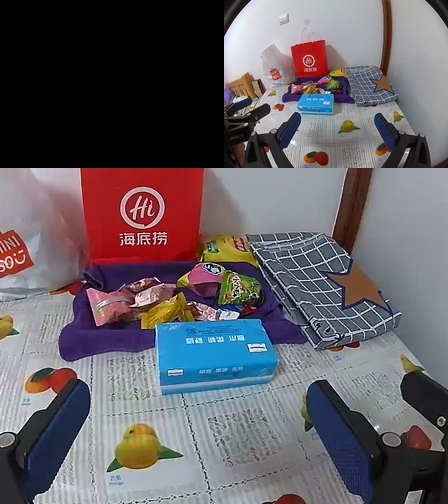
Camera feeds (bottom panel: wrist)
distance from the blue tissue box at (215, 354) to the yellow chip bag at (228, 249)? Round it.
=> Just about 34 cm.
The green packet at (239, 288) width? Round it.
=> Around 7 cm across.
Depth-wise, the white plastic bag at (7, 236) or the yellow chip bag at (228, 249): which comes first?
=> The nearer one is the white plastic bag.
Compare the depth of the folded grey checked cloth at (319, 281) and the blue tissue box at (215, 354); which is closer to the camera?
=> The blue tissue box, it seems.
